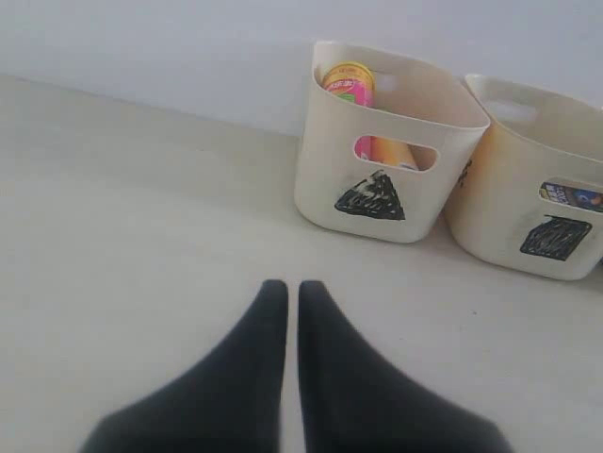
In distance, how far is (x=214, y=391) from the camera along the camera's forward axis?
6.5cm

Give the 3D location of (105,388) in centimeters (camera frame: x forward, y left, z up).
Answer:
(29.2, 12.1, -11.3)

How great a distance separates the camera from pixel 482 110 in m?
0.466

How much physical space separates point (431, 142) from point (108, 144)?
0.364 m

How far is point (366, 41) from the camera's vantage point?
0.609 m

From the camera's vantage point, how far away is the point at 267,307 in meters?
0.100

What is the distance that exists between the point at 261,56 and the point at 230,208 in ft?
0.804

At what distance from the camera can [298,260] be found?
439mm

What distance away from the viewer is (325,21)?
1.957 ft

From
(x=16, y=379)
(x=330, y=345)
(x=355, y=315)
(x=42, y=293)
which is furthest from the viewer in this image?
(x=355, y=315)

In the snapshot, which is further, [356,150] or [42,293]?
[356,150]

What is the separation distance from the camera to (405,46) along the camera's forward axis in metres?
0.611

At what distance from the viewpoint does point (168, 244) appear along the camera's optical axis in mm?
417

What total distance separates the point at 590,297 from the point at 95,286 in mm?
485

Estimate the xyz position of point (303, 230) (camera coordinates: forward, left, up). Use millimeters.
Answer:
(481, -4, -26)

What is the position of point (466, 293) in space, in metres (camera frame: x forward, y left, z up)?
(0.455, -0.163, -0.085)

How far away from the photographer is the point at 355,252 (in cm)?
46.9

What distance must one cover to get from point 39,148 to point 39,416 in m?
0.325

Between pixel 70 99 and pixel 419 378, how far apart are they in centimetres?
55.2

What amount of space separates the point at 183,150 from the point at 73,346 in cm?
30.6

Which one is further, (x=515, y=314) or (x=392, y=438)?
(x=515, y=314)

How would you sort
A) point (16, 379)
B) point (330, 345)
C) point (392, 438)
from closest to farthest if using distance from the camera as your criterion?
point (392, 438)
point (330, 345)
point (16, 379)

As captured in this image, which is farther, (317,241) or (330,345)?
(317,241)
